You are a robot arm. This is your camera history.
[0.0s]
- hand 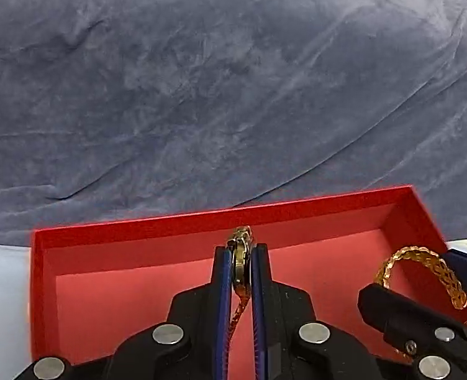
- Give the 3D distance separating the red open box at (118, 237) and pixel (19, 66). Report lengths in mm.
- 521 mm
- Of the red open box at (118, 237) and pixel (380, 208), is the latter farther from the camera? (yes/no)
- yes
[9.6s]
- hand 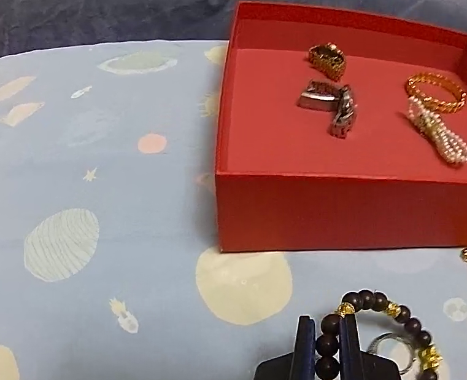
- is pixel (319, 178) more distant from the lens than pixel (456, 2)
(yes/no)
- no
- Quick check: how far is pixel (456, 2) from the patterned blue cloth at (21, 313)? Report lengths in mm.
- 907 mm
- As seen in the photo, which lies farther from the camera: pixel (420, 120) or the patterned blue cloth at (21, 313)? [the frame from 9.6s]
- pixel (420, 120)
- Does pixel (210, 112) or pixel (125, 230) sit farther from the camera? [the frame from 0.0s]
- pixel (210, 112)
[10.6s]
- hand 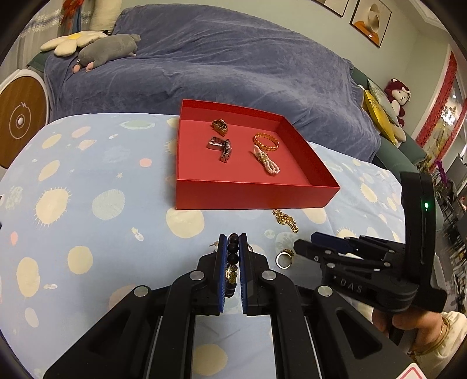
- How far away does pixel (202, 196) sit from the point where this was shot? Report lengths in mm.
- 202 mm
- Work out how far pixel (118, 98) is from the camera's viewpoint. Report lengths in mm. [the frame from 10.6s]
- 634 mm
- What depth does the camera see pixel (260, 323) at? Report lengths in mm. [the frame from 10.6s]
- 146 mm
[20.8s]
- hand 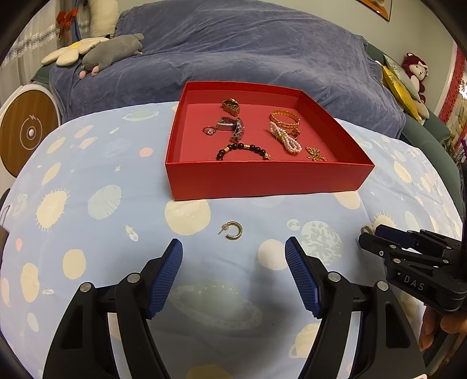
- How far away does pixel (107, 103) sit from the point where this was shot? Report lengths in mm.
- 642 mm
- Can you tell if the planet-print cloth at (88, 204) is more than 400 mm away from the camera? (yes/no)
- no
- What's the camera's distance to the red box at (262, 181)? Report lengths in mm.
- 172 mm
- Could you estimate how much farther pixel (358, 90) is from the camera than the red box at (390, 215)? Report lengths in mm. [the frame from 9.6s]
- 137 mm
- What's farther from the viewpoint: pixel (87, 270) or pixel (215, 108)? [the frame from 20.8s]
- pixel (215, 108)
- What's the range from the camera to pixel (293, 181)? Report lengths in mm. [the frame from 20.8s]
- 179 mm
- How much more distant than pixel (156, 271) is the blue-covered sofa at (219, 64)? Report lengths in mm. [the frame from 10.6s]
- 728 mm
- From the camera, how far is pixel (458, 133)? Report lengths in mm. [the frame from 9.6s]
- 264 mm
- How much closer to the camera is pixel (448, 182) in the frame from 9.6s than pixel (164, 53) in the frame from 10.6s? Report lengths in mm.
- 682 mm
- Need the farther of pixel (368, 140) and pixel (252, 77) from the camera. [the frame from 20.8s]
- pixel (252, 77)
